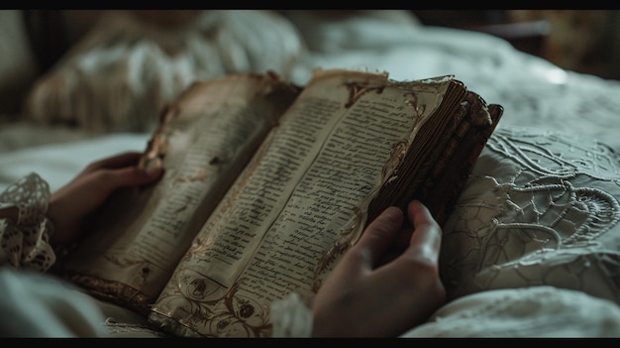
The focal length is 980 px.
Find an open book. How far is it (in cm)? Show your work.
Location: (273, 191)
Opposite edges: (77, 284), (478, 96)
Span in the image = sqrt((478 - 77)**2 + (284 - 96)**2) = 443 px
Real span ~ 33.0 cm
Depth = focal length * real span / span in the image = 980 * 33.0 / 443 = 73.0 cm
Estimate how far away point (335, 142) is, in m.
0.733
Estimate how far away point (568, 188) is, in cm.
66.9
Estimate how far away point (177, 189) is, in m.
0.814
